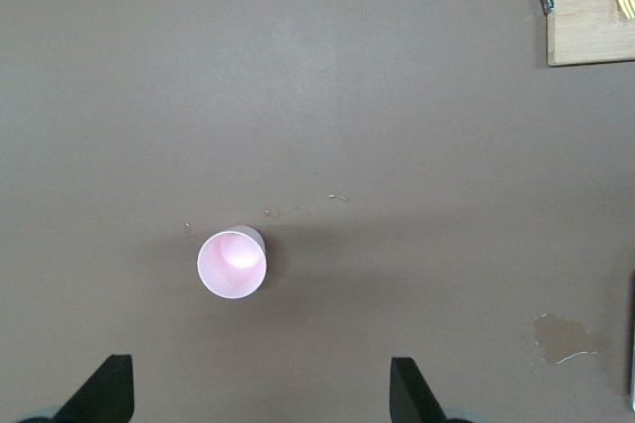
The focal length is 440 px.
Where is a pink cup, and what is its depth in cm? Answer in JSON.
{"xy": [232, 258], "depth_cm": 54.3}
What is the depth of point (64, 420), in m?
0.114
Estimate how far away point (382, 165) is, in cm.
53.6
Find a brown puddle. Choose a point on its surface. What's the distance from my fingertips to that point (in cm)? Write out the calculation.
Where the fingertips would meet: at (264, 366), depth: about 16.4 cm
Brown puddle: at (562, 338), depth: about 56.5 cm
Ahead = object depth - fingertip depth = 56.5 - 16.4 = 40.1 cm
Right of the fingertips: about 36.4 cm
Down from the fingertips: about 11.6 cm
Distance = sqrt(ahead^2 + right^2 + down^2) = sqrt(40.1^2 + 36.4^2 + 11.6^2) = 55.4 cm
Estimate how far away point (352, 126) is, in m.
0.530
